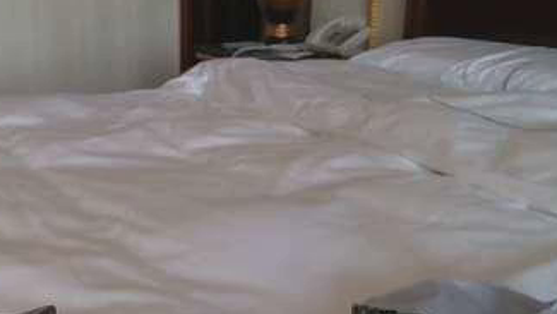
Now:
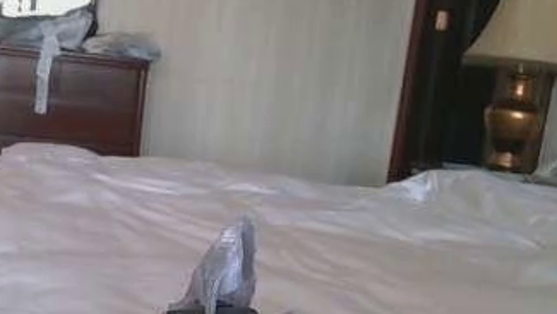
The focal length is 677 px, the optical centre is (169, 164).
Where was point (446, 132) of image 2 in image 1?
[228, 6]
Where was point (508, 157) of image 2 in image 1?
[282, 28]
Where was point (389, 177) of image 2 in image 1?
[181, 65]
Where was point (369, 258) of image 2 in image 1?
[129, 197]
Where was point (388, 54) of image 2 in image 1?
out of view
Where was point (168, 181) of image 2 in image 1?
out of view
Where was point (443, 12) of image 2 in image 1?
out of view
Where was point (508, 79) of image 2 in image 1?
out of view
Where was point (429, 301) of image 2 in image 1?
[187, 242]
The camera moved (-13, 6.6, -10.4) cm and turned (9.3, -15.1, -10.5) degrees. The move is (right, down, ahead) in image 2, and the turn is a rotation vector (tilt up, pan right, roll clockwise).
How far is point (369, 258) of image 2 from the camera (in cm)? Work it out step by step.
In image 1: (129, 197)
Lens distortion: small
Without the rotation = (129, 197) rotated by (-9.3, 15.1, 10.5) degrees = (294, 319)
Disparity in x = 294 - 369 = -75 px
Pixels from centre = 294 - 169 = 125 px
Depth = (focal length * move right - pixels from centre * move ahead) / disparity = (677 * (-13) - 125 * (-10.4)) / (-75) = (-8801 - (-1300)) / (-75) = -7501 / (-75) = 100.0 cm
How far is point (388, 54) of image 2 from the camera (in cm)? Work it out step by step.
In image 1: out of view, so can't triangulate
Depth ≈ 392.6 cm
